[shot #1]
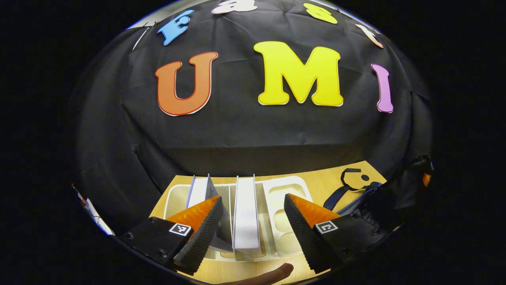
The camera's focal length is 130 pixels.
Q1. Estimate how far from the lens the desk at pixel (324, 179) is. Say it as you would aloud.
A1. Four hundred eighty-four millimetres.

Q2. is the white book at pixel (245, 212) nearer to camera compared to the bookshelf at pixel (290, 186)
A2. Yes.

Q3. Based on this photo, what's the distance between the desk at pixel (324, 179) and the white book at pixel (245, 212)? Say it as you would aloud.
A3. Four hundred eighty-one millimetres.

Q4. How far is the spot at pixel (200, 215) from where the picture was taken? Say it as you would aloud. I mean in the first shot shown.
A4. Ninety-three millimetres.

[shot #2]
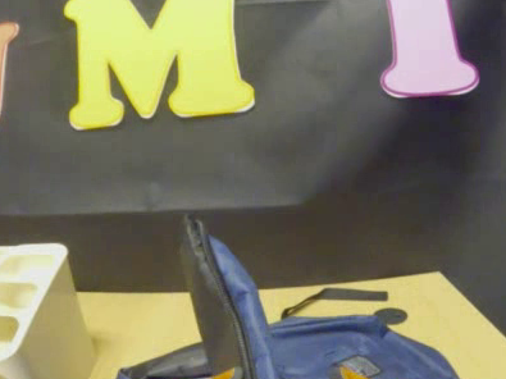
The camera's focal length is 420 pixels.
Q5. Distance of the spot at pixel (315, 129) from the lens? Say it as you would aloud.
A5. Six hundred seventy-six millimetres.

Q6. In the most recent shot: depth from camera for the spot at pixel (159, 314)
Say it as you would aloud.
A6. Six hundred ninety millimetres.

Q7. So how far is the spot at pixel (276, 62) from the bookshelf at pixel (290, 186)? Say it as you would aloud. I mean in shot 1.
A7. Four hundred forty-three millimetres.

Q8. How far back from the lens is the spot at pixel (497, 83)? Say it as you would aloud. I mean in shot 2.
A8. Six hundred ten millimetres.

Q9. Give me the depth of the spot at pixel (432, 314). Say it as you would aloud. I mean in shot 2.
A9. Six hundred one millimetres.

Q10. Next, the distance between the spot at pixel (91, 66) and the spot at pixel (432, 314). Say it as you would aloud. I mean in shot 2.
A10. Seven hundred seventy-seven millimetres.

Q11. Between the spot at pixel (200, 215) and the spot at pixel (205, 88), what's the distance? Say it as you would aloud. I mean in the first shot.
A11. Four hundred forty-four millimetres.

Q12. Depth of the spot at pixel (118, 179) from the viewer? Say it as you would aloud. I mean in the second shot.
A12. Seven hundred forty-three millimetres.

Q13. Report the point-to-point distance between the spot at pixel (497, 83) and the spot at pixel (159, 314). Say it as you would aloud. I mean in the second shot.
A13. Seven hundred thirty-eight millimetres.

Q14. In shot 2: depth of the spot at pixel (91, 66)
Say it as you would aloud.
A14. Seven hundred twenty-six millimetres.

